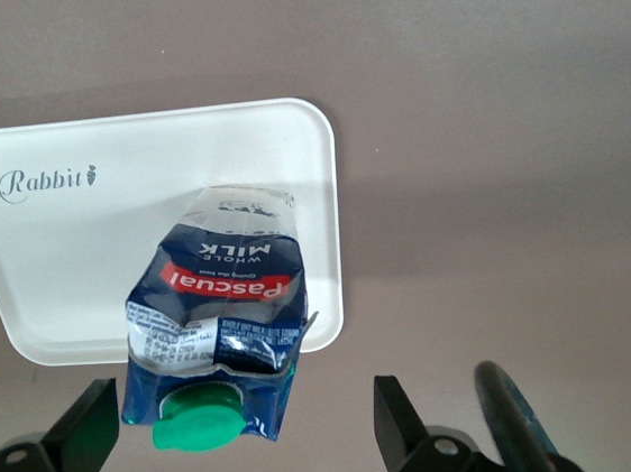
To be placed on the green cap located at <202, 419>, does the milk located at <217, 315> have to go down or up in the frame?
Down.
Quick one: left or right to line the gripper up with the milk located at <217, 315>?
Left.
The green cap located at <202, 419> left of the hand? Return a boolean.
True
